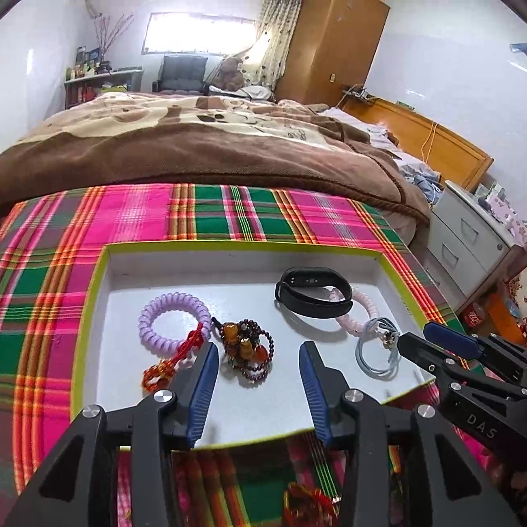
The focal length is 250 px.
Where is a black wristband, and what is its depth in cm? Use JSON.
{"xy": [298, 277], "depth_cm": 22.2}
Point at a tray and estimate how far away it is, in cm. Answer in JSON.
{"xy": [235, 277], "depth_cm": 22.3}
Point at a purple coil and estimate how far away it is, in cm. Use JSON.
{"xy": [172, 300], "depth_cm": 18.6}
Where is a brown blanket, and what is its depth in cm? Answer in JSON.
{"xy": [118, 138], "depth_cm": 51.2}
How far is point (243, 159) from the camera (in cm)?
61.1
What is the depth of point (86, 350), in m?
0.125
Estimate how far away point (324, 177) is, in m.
0.677
